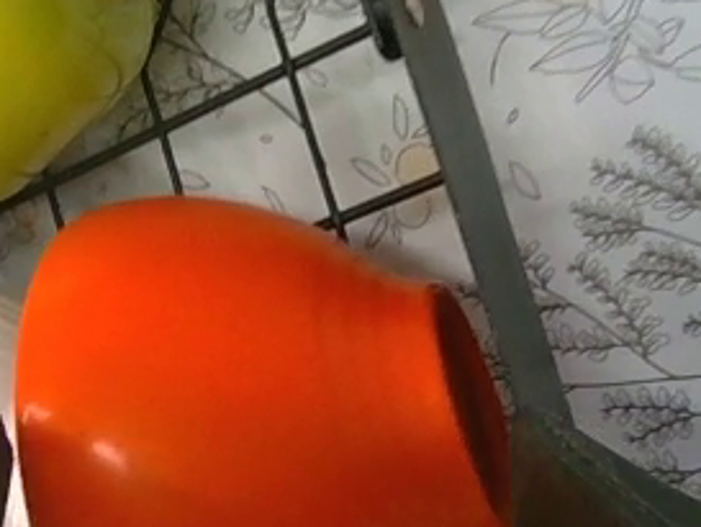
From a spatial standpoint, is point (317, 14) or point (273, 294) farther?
point (317, 14)

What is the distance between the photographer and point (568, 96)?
0.750 feet

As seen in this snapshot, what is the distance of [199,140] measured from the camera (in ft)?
0.858

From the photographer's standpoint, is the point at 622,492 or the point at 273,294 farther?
the point at 273,294

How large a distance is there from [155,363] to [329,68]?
0.126 meters

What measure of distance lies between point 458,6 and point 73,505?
15.0 cm

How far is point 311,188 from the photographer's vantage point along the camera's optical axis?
250 mm

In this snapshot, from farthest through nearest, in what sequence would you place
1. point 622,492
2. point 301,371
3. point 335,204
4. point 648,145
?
1. point 335,204
2. point 648,145
3. point 301,371
4. point 622,492

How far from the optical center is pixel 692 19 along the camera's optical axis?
8.66 inches

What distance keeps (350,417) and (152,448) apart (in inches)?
1.13

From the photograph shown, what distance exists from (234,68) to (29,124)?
7.2 cm

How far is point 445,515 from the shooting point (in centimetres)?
15.4

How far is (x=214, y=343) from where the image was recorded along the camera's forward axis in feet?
0.475

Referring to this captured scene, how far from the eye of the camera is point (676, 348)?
221mm

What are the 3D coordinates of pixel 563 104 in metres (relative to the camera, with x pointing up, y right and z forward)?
(0.035, 0.047, 0.229)

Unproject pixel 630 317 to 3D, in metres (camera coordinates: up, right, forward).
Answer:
(-0.012, 0.060, 0.224)

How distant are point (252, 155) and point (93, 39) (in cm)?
6.6

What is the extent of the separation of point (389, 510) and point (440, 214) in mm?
104

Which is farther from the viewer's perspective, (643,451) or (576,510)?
(643,451)

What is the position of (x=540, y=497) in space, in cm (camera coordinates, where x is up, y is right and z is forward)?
(-3.1, 2.5, 13.4)

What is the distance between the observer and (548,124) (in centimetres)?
23.0

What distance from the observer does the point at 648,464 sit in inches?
8.77

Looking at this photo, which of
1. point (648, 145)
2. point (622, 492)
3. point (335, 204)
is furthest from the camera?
point (335, 204)
